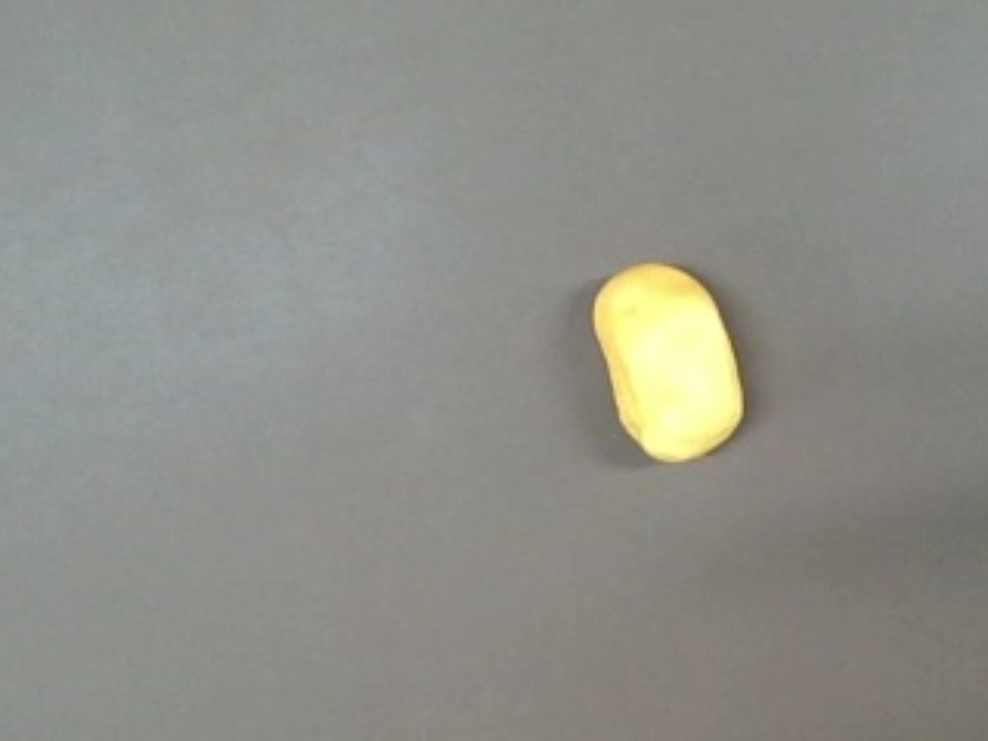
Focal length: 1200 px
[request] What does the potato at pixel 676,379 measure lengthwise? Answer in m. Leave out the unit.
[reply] 0.092
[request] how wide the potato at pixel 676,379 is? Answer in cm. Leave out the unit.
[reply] 5.4
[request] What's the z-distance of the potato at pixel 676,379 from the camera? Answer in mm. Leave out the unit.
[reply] 535
